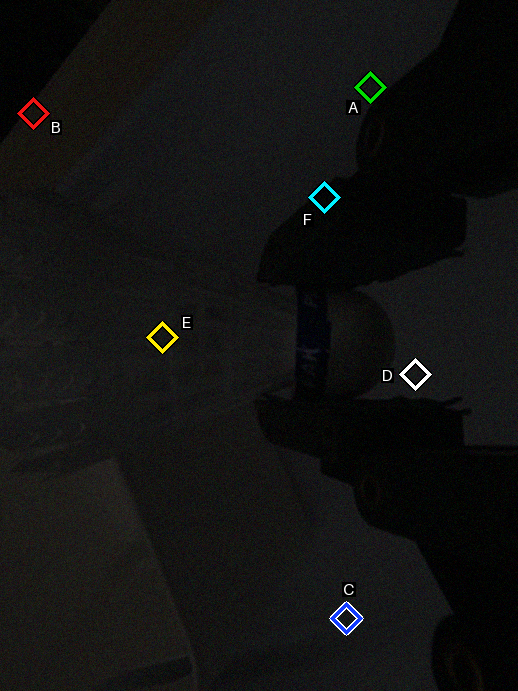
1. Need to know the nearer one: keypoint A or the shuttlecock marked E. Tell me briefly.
The shuttlecock marked E, by the look of it.
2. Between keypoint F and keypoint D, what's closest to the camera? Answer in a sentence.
The nearer one is keypoint F.
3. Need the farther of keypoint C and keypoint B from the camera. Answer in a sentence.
That's keypoint B.
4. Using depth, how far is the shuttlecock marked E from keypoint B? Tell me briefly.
About 448 mm, straight-line.
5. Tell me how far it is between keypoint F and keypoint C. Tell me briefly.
~299 mm
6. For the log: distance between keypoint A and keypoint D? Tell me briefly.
~165 mm
